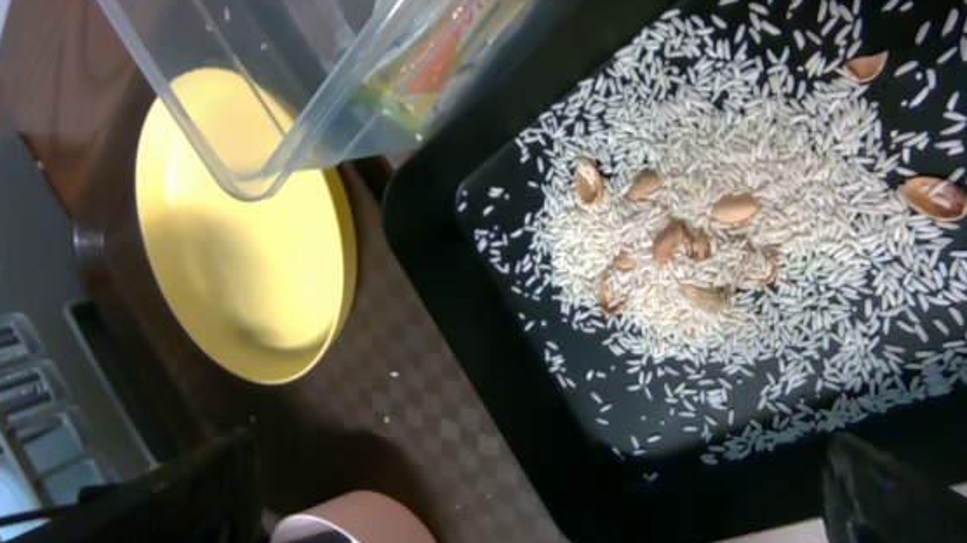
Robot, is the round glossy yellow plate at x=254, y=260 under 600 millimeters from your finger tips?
yes
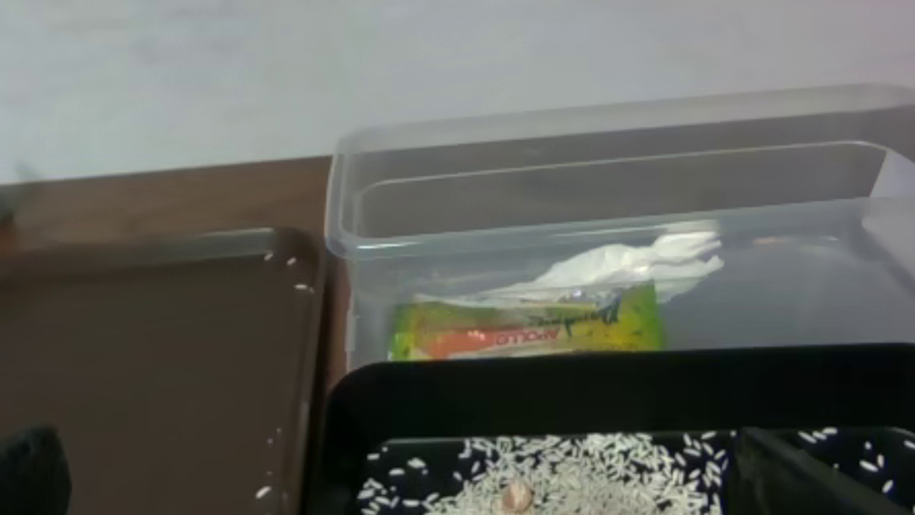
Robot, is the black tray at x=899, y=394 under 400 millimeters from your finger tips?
yes
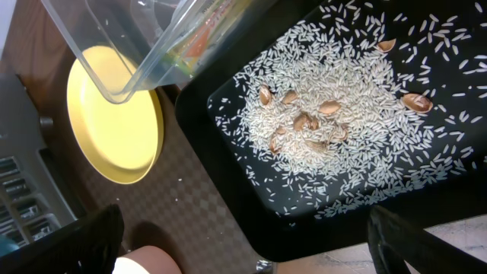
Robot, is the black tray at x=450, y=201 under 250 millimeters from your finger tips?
yes
